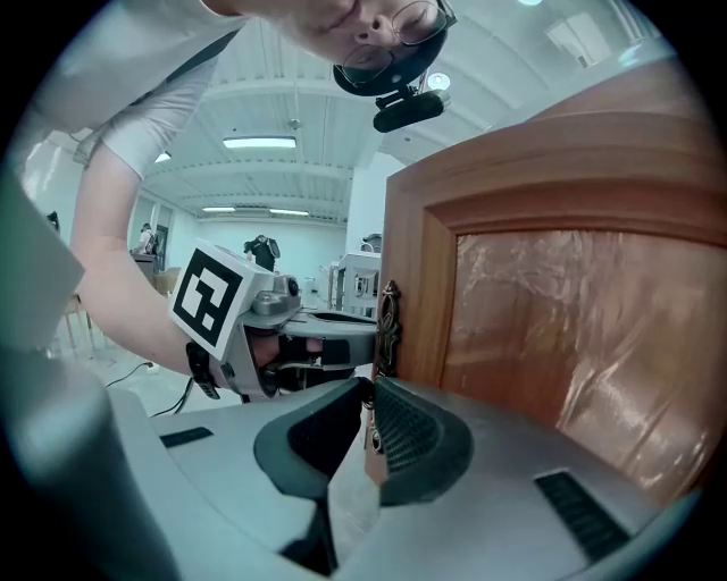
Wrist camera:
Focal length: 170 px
1. Tell me the distance between the camera and the point at (314,233).
A: 6.13 m B: 3.42 m
A: 6.13 m
2. Which lies at a shorter distance from the camera: the point at (369,131) or the point at (323,243)?
A: the point at (369,131) B: the point at (323,243)
A: the point at (369,131)
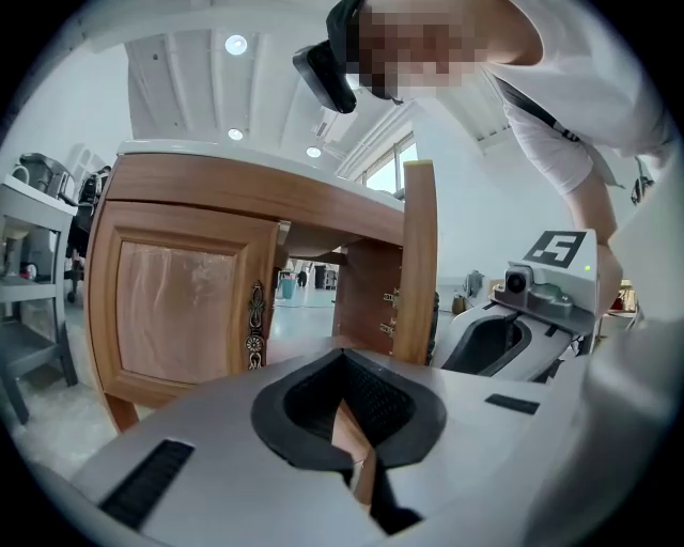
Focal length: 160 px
3. Tell me the distance between the camera and the countertop @ (267,160).
A: 0.20 m B: 0.09 m
A: 0.20 m
4. Which lies at a shorter distance from the camera: the point at (370,133) or the point at (229,316)?
A: the point at (370,133) B: the point at (229,316)
B: the point at (229,316)
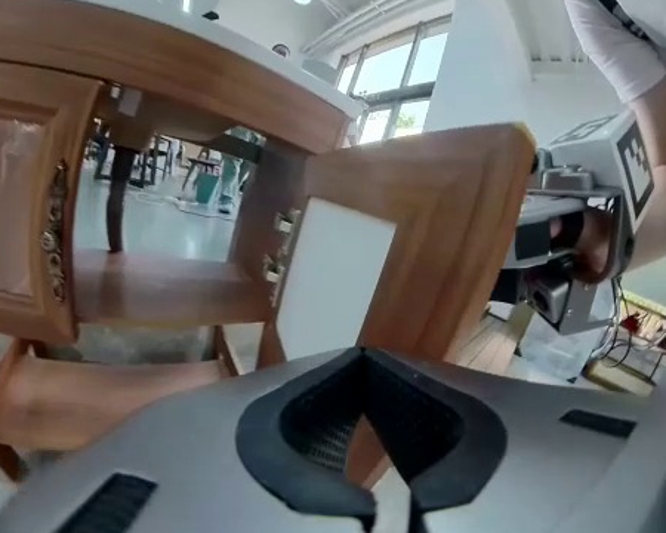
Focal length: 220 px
5. Tell me the distance between the camera and the point at (304,40).
A: 7.92 m B: 1.63 m C: 4.67 m D: 2.76 m
C: 4.67 m
6. Which lies at a shorter distance from the camera: the point at (401,94) or the point at (367,77)?
A: the point at (367,77) B: the point at (401,94)
B: the point at (401,94)
